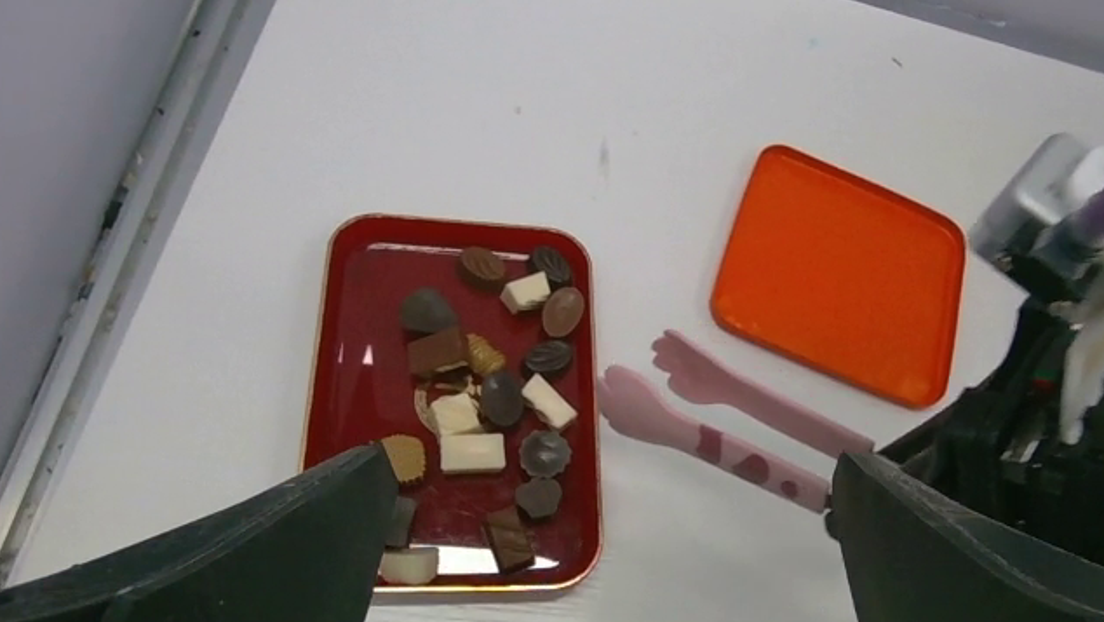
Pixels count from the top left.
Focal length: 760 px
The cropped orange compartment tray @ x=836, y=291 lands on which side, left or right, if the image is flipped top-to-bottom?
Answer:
right
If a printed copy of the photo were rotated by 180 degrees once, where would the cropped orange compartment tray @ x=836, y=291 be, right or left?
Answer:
left
